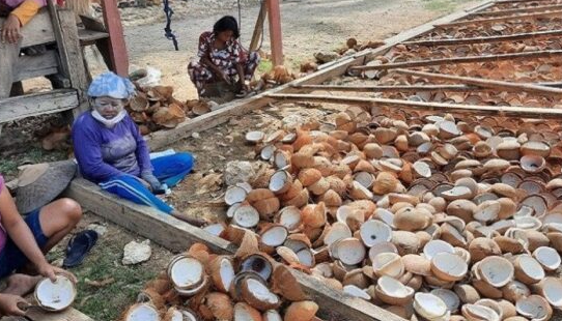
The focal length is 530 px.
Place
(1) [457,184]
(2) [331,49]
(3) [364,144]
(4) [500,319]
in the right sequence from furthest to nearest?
(2) [331,49] > (3) [364,144] > (1) [457,184] > (4) [500,319]

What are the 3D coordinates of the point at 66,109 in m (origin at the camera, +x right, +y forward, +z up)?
(-1.85, 4.52, 0.44)

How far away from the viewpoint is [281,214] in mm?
3084

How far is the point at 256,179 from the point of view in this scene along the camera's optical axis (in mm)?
3499

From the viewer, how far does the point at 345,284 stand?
8.51ft

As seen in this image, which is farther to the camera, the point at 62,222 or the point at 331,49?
the point at 331,49

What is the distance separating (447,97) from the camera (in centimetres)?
484

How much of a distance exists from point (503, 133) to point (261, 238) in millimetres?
2159

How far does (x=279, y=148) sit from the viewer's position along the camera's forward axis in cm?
399

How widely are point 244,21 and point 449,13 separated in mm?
3813

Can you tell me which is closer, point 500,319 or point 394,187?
point 500,319

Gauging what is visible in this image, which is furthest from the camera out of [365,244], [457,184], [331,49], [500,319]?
[331,49]

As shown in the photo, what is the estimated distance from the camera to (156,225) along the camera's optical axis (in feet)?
10.2

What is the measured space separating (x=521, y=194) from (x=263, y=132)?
2221mm

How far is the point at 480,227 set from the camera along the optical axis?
2.96 meters

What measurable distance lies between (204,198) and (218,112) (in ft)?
4.66

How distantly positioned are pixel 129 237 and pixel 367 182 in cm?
156

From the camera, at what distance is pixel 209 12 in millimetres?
11771

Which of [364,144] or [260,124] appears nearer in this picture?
[364,144]

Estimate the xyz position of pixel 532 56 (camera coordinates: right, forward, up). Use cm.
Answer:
(250, 532, 104)

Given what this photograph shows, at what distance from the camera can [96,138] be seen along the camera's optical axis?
3384 millimetres

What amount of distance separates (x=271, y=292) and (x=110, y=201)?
146 cm

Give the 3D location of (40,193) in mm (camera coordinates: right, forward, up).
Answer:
(-1546, 3373, -210)
